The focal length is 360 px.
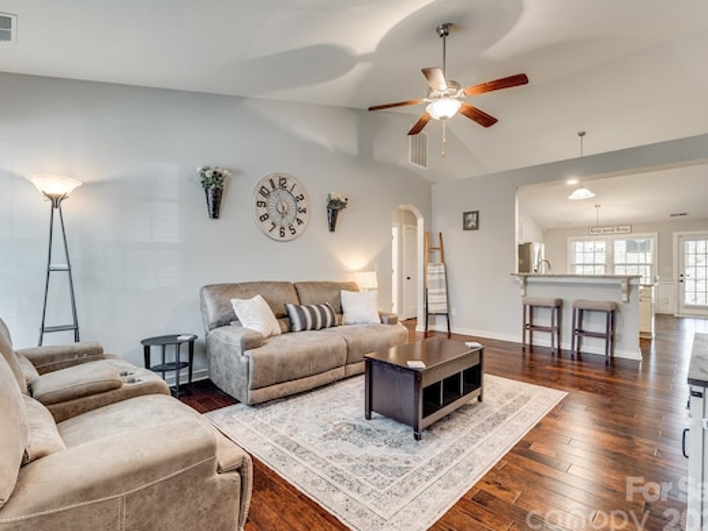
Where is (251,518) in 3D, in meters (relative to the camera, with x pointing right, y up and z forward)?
(-0.50, -1.22, 1.71)

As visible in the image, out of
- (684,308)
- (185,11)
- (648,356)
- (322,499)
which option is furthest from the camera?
(684,308)

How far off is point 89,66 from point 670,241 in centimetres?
1117

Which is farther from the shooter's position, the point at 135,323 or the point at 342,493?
the point at 135,323

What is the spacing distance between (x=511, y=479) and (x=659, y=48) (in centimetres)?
440

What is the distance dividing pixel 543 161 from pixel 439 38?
4451mm

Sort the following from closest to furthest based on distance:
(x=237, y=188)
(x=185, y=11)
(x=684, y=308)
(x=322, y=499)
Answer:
(x=322, y=499), (x=185, y=11), (x=237, y=188), (x=684, y=308)

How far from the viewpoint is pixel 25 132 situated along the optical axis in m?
2.79

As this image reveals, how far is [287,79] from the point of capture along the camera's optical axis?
365 cm

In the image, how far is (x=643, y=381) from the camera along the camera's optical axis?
148 inches

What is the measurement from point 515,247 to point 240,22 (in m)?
4.65

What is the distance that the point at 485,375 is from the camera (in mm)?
3889

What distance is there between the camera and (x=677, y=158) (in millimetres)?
4231

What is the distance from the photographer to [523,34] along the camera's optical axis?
3.33 metres

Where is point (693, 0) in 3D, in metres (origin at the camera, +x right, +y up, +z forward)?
(2.64, 2.07, 3.02)

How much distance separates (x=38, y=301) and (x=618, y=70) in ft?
20.8

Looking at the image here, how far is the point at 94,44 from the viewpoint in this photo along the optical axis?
255 cm

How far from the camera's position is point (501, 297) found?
5705 millimetres

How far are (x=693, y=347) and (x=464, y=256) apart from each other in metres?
4.45

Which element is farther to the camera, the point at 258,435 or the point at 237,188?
the point at 237,188

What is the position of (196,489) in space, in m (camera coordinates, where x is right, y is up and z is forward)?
(-0.54, -0.76, 1.19)

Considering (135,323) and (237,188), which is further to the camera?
(237,188)

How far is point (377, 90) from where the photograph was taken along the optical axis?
4.23 meters
